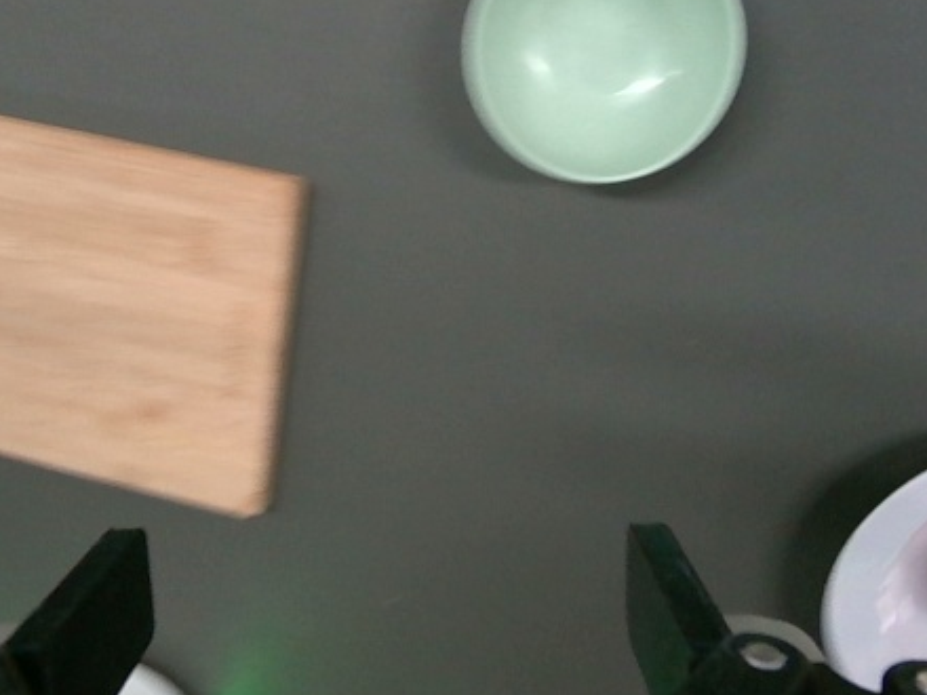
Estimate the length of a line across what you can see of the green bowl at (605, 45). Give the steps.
True span ≈ 14.2 cm
Edges: (462, 46), (746, 46)
Apparent span = 746 - 462 = 284 px
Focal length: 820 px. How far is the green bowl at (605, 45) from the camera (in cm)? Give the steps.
Depth = focal length · true span / apparent span = 820 · 14.2 / 284 = 41.0 cm
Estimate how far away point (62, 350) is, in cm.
55.7
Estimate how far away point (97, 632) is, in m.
0.13
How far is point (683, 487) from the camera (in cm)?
51.6
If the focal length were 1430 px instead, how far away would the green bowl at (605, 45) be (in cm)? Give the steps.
Depth = focal length · true span / apparent span = 1430 · 14.2 / 284 = 71.5 cm
